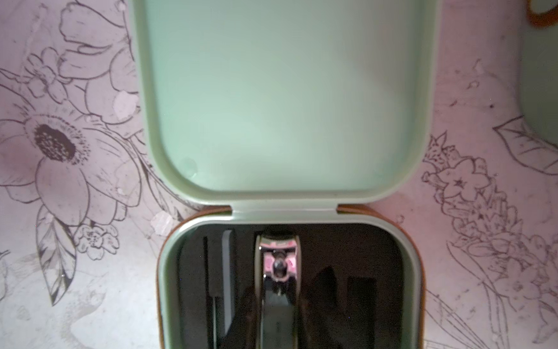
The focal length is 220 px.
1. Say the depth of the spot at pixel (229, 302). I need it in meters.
Approximately 0.100 m.
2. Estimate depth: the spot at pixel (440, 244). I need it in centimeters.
It's about 10.2 cm away.
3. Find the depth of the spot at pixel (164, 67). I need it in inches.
It's roughly 3.3 in from the lens.
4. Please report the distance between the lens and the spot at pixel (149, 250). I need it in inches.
4.4 in, roughly.
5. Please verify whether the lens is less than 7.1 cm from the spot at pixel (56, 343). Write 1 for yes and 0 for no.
0
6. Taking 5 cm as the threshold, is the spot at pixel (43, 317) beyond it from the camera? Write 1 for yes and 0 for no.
1
